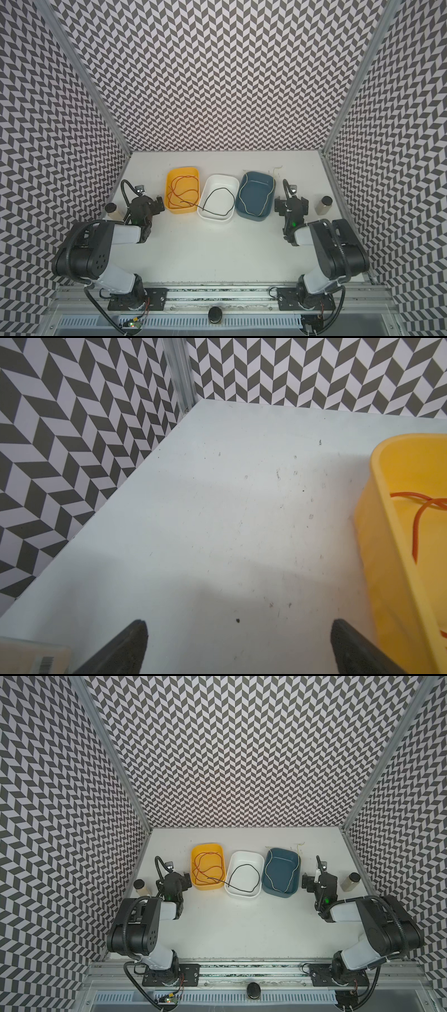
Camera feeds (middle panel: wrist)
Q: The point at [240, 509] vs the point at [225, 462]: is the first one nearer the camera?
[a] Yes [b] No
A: [a]
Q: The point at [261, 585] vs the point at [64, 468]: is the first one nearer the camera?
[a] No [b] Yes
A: [b]
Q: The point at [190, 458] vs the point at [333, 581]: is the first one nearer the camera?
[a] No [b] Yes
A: [a]
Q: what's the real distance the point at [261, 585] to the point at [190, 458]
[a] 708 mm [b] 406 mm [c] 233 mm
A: [c]
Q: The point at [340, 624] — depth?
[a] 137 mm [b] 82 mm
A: [b]
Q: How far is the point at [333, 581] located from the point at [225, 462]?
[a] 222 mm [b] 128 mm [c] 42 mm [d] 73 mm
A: [a]
